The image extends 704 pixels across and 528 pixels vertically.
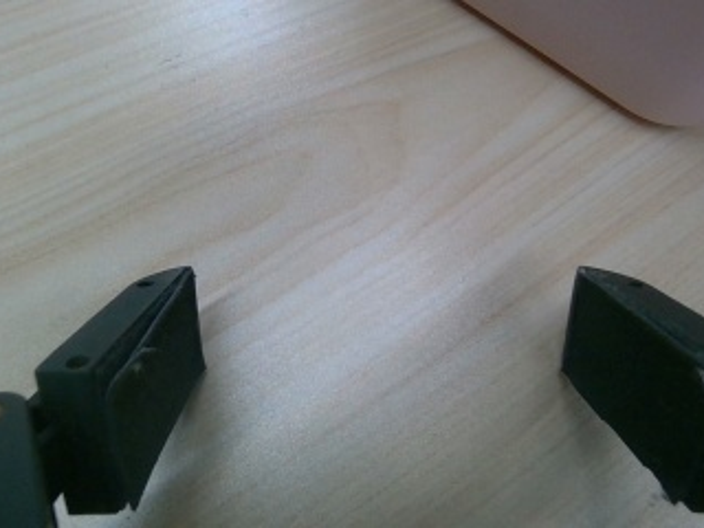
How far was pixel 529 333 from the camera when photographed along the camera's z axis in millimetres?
109

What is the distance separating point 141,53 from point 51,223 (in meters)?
0.06

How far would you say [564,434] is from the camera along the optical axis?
0.10 m

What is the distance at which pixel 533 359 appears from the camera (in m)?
0.11

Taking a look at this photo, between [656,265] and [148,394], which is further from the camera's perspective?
[656,265]

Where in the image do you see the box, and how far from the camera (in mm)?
[685, 56], 115 mm

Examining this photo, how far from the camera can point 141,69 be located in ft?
0.44

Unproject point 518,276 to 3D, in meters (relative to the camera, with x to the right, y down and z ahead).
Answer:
(0.039, 0.003, 0.115)

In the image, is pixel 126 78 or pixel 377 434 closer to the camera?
pixel 377 434

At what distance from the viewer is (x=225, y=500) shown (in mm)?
92

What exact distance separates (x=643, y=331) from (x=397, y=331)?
4.9cm

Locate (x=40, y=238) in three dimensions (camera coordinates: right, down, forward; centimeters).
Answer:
(-7.5, -0.6, 11.2)

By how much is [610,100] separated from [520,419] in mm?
97

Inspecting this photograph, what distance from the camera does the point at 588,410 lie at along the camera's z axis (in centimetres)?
10.1

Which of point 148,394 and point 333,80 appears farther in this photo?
point 333,80

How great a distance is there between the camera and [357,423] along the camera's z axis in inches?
3.90

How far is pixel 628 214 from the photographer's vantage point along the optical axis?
0.12 meters

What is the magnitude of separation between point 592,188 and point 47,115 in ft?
0.48
